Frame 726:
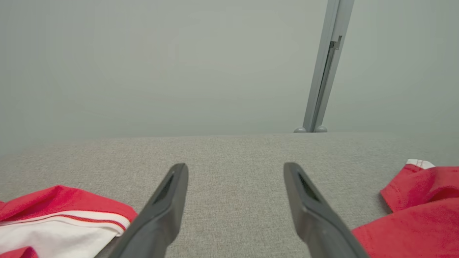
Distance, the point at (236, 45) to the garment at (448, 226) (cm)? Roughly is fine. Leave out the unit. 55
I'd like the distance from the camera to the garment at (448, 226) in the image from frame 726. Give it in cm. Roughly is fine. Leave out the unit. 19
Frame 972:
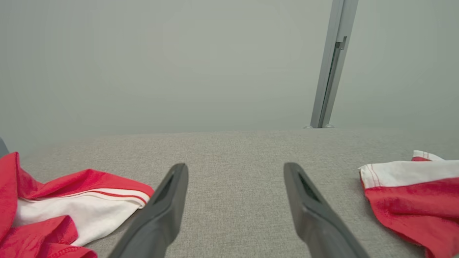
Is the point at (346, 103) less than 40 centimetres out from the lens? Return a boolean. false
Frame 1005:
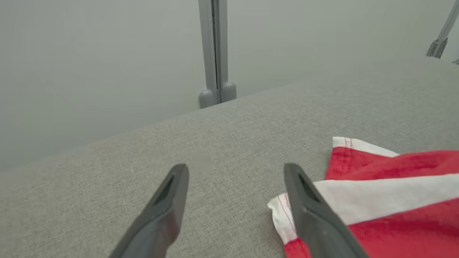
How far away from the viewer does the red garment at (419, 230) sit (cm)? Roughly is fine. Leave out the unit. 13
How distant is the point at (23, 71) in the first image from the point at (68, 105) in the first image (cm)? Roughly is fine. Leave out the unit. 12
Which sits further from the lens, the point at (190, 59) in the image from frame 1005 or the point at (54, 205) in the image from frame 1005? point at (190, 59) in the image from frame 1005
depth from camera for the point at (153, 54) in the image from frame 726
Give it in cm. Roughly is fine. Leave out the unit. 62
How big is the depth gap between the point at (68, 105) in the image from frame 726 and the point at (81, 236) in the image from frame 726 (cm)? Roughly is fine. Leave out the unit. 45
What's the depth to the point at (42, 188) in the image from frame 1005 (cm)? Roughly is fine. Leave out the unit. 24
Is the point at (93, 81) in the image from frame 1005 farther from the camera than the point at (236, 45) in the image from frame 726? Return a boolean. false
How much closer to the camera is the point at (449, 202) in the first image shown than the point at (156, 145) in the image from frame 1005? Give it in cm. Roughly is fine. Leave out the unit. 9
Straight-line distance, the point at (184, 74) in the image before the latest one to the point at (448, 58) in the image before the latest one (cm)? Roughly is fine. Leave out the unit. 78
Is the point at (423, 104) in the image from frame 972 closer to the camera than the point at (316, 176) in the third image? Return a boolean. false
